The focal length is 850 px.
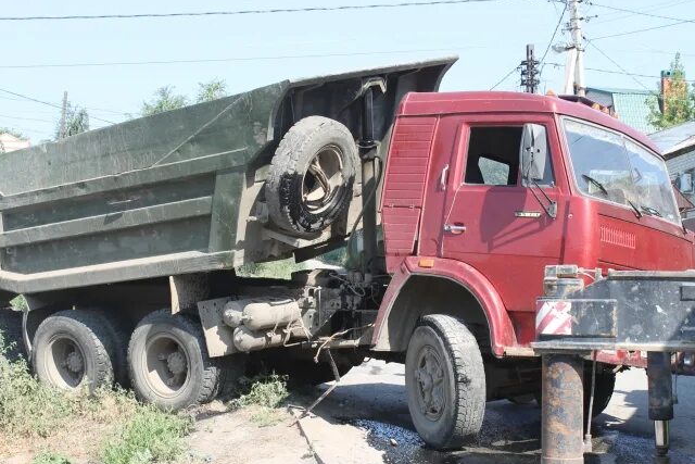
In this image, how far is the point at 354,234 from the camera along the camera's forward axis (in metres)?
7.53

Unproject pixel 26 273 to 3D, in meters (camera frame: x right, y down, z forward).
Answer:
(-3.23, 0.42, 8.66)

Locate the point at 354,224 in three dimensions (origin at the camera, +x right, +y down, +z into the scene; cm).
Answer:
(6, -7, 749)

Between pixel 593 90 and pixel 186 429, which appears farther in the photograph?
pixel 593 90

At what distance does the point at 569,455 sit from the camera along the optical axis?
9.94ft

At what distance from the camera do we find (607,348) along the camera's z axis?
10.0 feet

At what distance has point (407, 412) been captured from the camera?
7.93 m

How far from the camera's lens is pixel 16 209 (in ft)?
28.3

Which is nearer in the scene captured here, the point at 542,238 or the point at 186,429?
the point at 542,238

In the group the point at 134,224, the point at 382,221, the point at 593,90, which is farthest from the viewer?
the point at 593,90

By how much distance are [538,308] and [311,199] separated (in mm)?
3949

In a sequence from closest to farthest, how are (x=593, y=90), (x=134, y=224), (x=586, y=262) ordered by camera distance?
(x=586, y=262) < (x=134, y=224) < (x=593, y=90)

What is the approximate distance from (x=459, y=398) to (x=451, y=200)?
1.44m

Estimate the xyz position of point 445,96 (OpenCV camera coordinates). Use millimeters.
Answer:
(749, -1033, 6516)

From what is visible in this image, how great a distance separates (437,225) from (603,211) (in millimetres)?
1183

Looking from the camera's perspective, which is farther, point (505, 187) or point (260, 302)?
point (260, 302)

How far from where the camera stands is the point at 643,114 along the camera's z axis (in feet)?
156

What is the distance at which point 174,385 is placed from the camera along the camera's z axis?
7777 mm

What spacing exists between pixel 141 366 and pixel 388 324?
8.65 ft

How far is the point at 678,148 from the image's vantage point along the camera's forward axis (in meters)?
24.2

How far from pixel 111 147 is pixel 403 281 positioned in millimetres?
3225

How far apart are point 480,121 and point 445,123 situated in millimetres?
283

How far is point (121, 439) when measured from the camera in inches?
251
